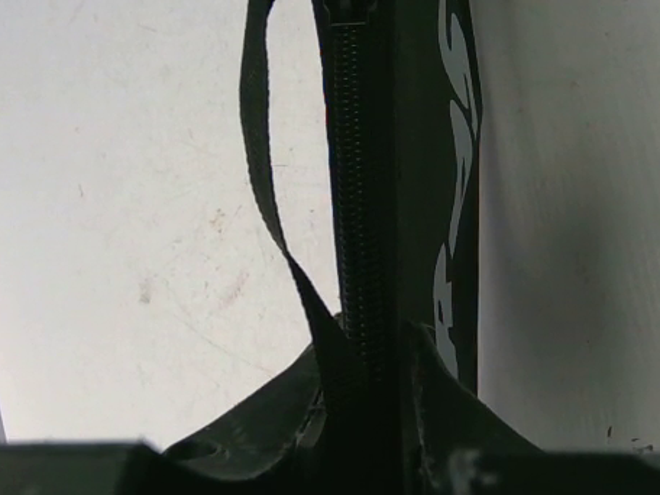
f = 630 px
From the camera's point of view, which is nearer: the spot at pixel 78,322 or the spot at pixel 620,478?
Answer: spot at pixel 620,478
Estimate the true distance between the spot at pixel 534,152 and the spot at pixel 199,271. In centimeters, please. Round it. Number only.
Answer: 25
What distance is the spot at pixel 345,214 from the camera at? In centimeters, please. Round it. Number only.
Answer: 12
